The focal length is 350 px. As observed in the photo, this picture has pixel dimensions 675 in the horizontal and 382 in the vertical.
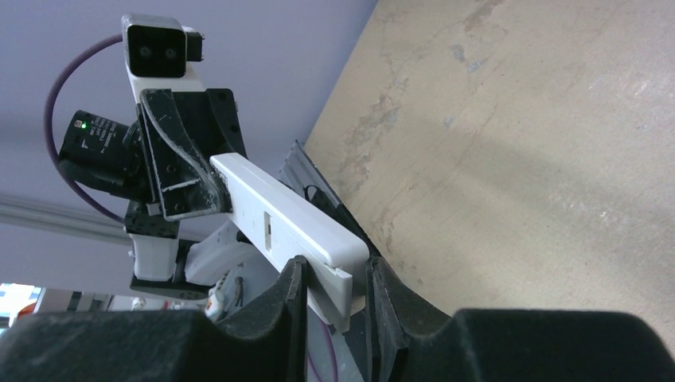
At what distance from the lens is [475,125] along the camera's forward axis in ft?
1.224

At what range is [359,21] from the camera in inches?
26.11

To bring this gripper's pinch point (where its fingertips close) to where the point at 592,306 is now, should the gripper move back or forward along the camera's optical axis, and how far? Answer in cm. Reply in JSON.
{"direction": "forward", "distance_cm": 9.5}

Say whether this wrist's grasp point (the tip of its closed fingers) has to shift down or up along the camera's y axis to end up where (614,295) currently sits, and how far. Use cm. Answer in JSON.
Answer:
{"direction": "down", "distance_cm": 4.3}

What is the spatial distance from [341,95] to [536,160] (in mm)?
413

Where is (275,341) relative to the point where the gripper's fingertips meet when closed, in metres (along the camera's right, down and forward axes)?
(-0.010, 0.000, -0.087)

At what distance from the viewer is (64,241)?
69.0 centimetres

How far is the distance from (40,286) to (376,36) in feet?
2.856

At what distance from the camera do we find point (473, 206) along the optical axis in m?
0.348

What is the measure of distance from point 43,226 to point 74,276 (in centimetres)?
18.2

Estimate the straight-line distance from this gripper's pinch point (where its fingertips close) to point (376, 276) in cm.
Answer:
3.7

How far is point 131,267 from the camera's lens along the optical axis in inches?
30.65

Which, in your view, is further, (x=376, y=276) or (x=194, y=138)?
(x=194, y=138)

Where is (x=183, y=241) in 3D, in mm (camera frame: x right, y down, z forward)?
(-280, 80, 600)

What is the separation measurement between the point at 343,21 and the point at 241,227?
0.571 meters

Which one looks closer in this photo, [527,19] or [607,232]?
[607,232]

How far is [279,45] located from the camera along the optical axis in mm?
637

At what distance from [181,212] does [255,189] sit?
10.1 cm

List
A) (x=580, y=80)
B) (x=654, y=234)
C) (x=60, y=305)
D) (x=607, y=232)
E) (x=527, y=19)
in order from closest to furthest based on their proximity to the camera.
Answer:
(x=654, y=234), (x=607, y=232), (x=580, y=80), (x=527, y=19), (x=60, y=305)

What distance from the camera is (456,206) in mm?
365

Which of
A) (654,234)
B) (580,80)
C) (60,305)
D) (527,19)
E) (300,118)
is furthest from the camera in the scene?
(60,305)

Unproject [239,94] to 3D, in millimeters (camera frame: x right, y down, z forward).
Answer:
(-200, -193, 656)

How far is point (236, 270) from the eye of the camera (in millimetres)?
816

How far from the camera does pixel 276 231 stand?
167mm

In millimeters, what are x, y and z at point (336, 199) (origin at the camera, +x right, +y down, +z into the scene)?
(-12, 6, 560)

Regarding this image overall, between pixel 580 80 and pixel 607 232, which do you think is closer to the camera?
pixel 607 232

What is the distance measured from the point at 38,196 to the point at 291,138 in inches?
18.59
